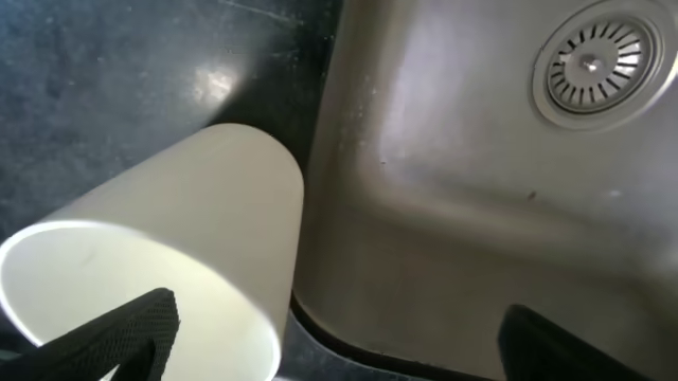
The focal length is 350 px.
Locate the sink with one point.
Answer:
(456, 213)

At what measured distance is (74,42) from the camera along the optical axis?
14.5 cm

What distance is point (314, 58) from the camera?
0.142 m

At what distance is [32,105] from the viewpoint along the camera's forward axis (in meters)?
0.162

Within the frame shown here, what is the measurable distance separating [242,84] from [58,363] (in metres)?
0.118

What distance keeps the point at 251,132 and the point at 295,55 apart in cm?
3.7

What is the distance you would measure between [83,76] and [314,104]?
10.4 cm

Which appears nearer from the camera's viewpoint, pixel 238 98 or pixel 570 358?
pixel 570 358

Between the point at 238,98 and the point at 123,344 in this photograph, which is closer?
the point at 123,344

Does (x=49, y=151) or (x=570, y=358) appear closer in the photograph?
(x=570, y=358)

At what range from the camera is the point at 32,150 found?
0.176m

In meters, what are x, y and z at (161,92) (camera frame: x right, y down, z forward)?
(-0.079, -0.046, 0.155)

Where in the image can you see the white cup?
(181,243)

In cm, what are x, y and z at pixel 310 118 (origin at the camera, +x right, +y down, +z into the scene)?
(-1.2, -3.4, 15.5)

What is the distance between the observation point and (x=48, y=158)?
178 mm

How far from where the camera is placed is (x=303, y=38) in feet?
0.453

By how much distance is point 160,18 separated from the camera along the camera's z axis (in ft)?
0.449

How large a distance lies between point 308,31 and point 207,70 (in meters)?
0.047

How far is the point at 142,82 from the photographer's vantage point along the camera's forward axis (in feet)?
0.502
